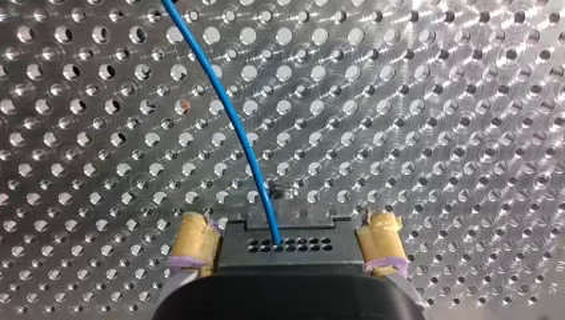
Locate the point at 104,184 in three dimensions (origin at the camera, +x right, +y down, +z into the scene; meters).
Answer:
(-0.113, 0.008, 0.253)

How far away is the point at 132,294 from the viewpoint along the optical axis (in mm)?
286

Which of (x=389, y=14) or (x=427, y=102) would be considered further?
(x=427, y=102)

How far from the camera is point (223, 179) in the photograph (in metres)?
0.253

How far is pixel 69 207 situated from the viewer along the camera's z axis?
0.258m

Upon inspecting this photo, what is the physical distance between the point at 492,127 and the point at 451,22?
2.77 inches

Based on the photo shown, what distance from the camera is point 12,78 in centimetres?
22.4

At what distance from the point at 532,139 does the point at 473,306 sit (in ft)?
0.434

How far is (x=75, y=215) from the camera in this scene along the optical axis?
10.25 inches

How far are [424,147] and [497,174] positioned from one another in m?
0.054

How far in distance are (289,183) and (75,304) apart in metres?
0.180

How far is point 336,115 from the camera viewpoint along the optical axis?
23.9 centimetres

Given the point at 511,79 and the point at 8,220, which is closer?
the point at 511,79

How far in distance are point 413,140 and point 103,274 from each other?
8.90 inches

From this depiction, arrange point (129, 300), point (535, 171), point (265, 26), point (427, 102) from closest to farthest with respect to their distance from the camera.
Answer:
point (265, 26) < point (427, 102) < point (535, 171) < point (129, 300)

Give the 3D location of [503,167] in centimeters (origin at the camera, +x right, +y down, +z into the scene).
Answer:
(14.0, -0.3, 25.8)

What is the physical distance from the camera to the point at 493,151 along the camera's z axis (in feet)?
0.829

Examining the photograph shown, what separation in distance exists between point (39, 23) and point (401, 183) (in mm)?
228

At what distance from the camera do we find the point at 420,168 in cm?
25.6

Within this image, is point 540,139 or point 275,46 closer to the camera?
point 275,46

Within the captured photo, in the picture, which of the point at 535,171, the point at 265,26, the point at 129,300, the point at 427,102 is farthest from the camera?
the point at 129,300

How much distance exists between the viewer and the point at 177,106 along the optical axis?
0.235 m

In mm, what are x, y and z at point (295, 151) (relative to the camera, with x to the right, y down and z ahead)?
(7, -12, 248)
